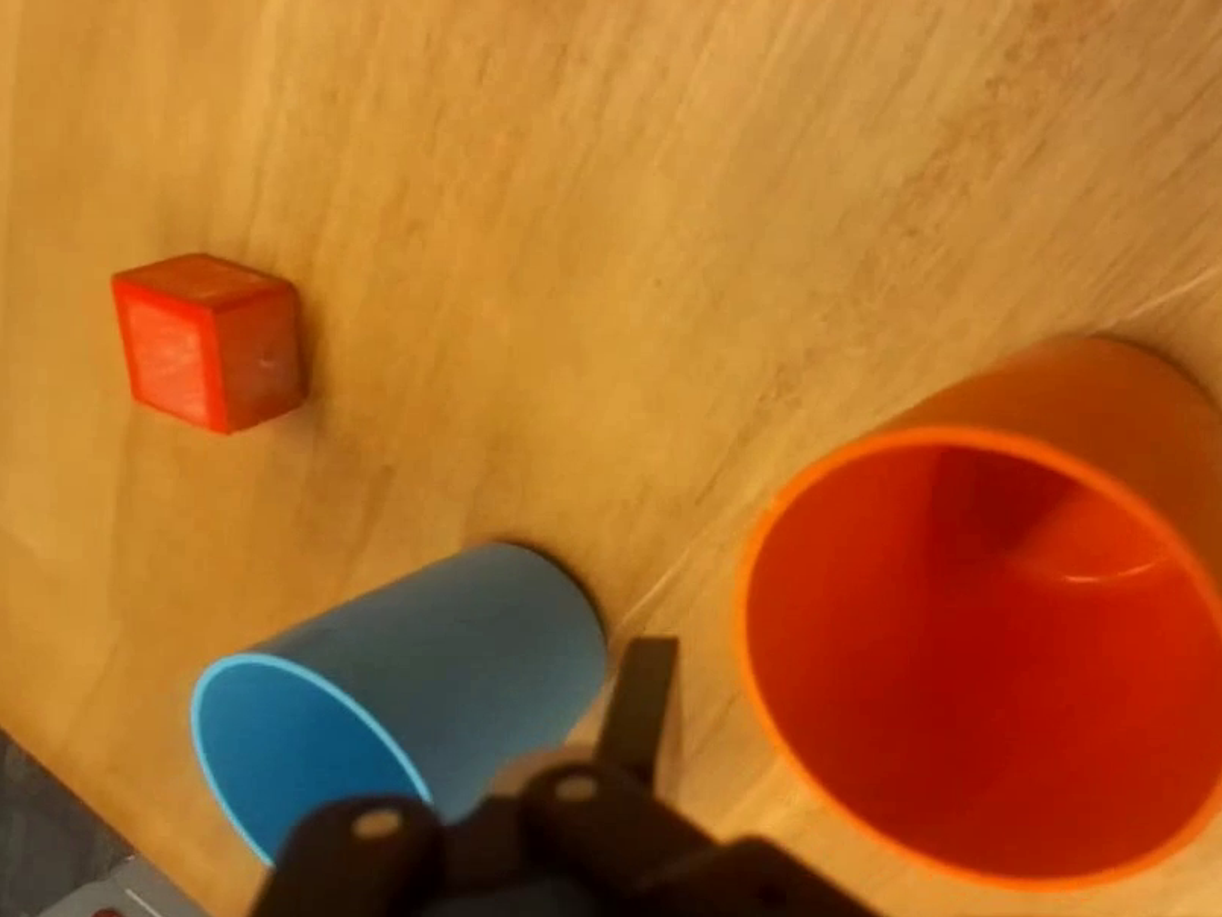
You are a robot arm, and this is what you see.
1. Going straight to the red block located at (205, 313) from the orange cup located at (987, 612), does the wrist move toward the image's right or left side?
left
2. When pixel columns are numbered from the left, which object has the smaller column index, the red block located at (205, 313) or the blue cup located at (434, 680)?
the red block
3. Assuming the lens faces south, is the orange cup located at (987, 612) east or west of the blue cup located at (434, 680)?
west
